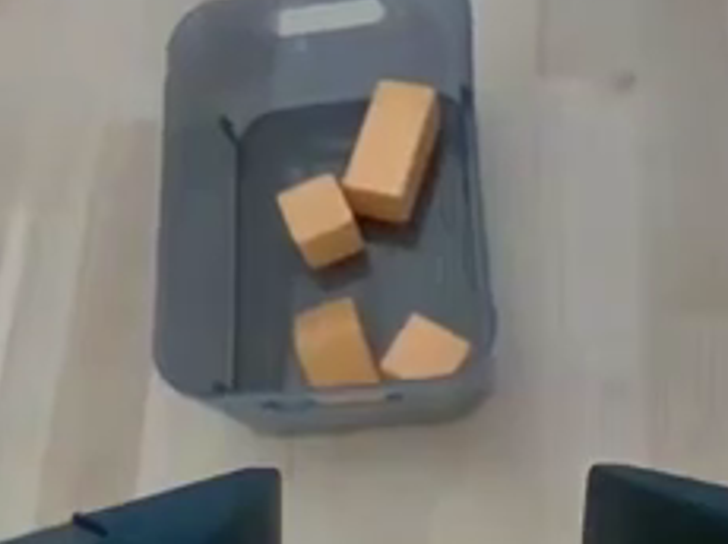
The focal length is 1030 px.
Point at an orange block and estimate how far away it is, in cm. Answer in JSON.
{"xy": [400, 124], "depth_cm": 49.4}
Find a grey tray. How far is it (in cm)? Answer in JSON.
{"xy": [280, 58], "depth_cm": 51.9}
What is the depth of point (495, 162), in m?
0.517
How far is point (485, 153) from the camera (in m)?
0.520
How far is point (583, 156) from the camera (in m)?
0.508
